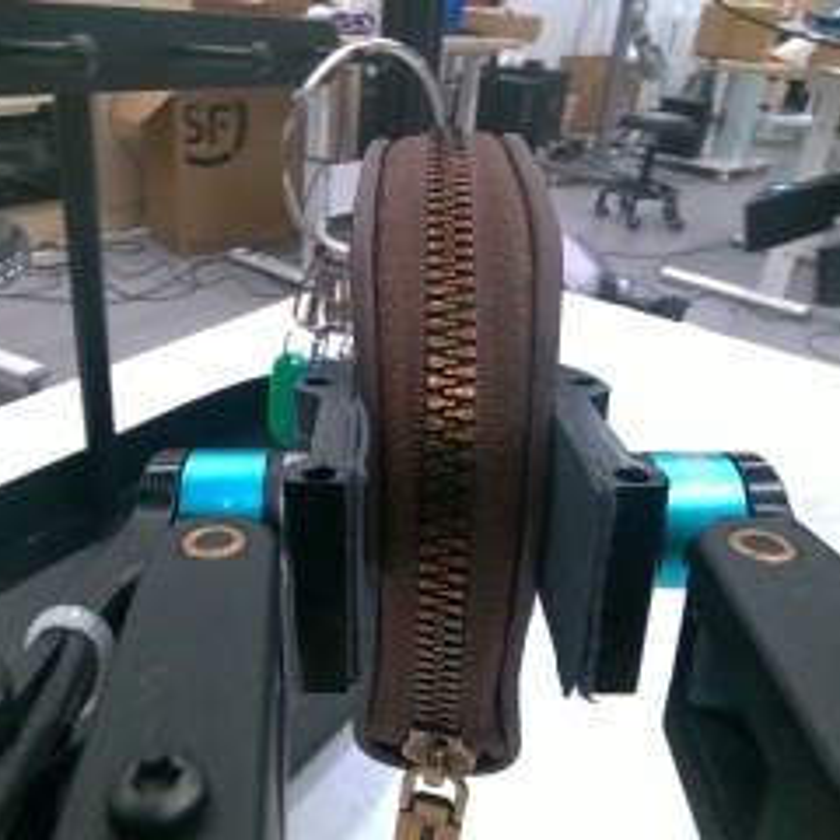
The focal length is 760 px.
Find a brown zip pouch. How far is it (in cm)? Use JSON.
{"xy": [456, 246], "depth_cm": 9.1}
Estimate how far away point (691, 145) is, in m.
3.937
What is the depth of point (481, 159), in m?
0.097
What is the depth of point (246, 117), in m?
2.380
